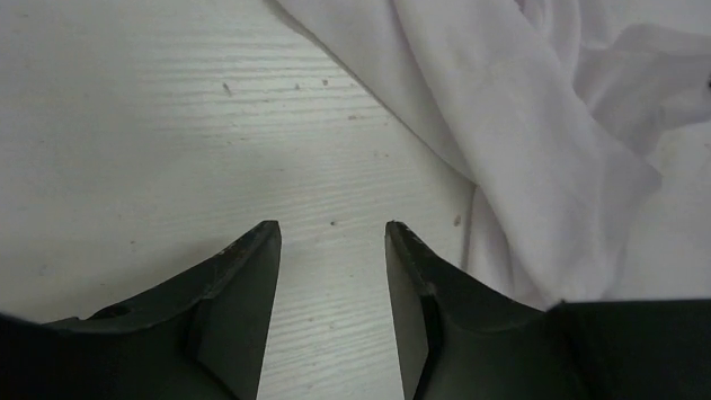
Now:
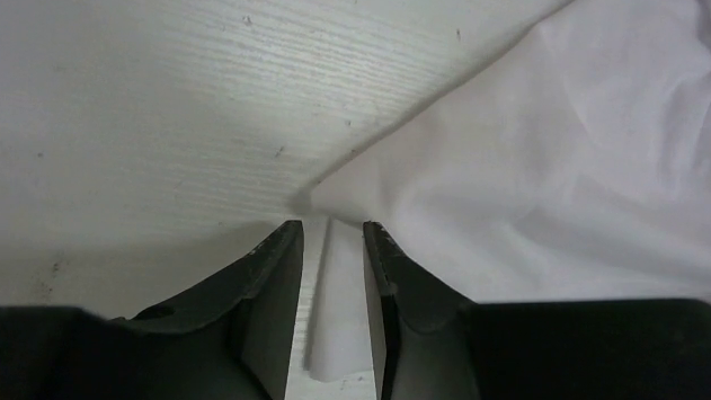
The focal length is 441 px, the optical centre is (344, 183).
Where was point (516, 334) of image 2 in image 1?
on the gripper
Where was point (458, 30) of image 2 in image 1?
[223, 86]
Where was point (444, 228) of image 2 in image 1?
hidden
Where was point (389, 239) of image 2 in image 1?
on the gripper
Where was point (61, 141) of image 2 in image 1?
out of view
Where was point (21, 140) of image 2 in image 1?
out of view
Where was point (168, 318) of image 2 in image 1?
on the gripper
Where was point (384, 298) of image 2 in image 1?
on the gripper
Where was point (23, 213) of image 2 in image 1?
out of view
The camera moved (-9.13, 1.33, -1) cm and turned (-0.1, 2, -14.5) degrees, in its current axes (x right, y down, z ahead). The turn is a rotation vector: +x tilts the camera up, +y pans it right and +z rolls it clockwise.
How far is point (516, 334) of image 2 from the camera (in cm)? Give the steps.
Match in image 1: it moves with the camera, so can't triangulate
Depth: about 3.2 cm
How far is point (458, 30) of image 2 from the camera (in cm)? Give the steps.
Match in image 1: (223, 86)
Lens distortion: small
With the camera's turn undone = (223, 86) rotated by (0.1, -2, 14.5) degrees = (235, 55)
Shift in x = 235 - 458 = -223 px
Pixels from centre = 235 - 344 = -109 px
Depth = (focal length * move right - pixels from centre * move ahead) / shift = (441 * (-9.13) - (-109) * (-1)) / (-223) = (-4026.33 - 109) / (-223) = -4135.33 / (-223) = 18.5 cm
